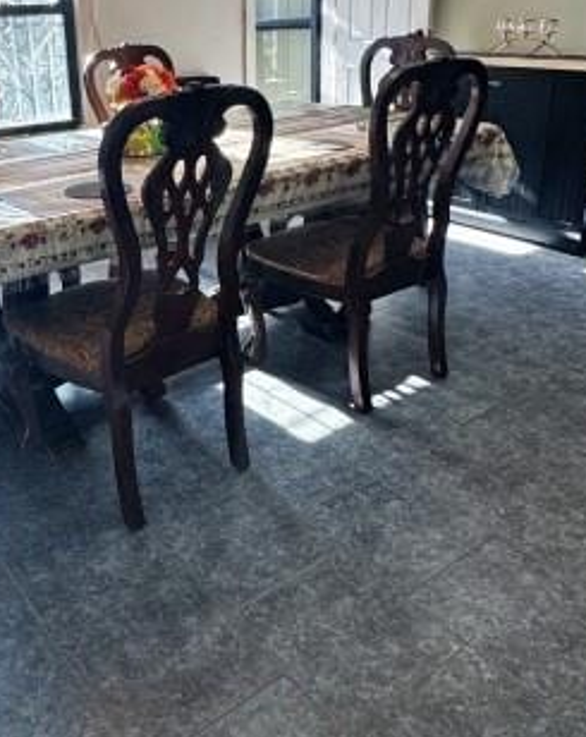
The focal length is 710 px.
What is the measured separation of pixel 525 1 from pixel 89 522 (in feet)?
12.7

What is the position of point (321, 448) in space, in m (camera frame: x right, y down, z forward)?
(0.06, 0.21, 2.19)

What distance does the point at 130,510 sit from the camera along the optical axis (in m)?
1.81

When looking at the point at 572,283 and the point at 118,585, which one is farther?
the point at 572,283

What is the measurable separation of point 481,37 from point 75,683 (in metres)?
4.25

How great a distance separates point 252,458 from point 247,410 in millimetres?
258

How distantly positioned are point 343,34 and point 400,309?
2.70m

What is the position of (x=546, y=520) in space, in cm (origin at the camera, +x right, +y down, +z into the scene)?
(59, 34, 198)

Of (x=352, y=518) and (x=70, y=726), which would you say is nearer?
(x=70, y=726)

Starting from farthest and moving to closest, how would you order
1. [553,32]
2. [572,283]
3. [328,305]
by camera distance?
[553,32] → [572,283] → [328,305]

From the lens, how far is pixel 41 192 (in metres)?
1.82

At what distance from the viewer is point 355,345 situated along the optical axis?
7.47 feet

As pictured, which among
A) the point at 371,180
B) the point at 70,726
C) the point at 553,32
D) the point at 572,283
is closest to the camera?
the point at 70,726

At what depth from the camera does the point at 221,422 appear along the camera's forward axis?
7.53 ft

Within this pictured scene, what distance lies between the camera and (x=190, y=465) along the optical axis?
2087mm

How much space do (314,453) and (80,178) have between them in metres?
1.07

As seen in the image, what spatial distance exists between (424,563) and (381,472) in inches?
13.2

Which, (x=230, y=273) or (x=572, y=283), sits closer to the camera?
(x=230, y=273)

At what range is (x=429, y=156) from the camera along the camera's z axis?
2174 mm

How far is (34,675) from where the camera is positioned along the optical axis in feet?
4.81

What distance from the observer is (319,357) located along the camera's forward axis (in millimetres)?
2677

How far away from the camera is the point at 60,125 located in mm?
3786

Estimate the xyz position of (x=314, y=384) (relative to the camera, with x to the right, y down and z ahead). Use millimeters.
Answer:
(49, 28, 2514)
